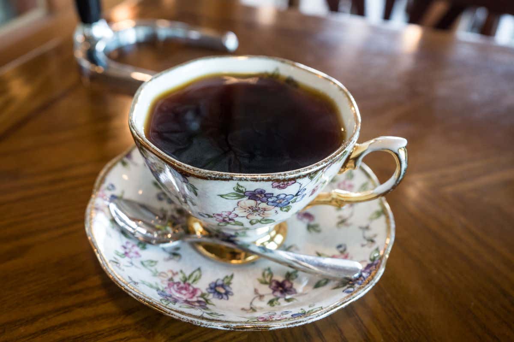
Sanity check: how long is the gold cup rim at column 247, row 175 really? My estimate is 9.3 centimeters.
Please tell me how long the spoon at column 168, row 237 is. Looks like 12.2 centimeters.
Length of the white porcelain teacup at column 258, row 189? Somewhere around 11.8 centimeters.
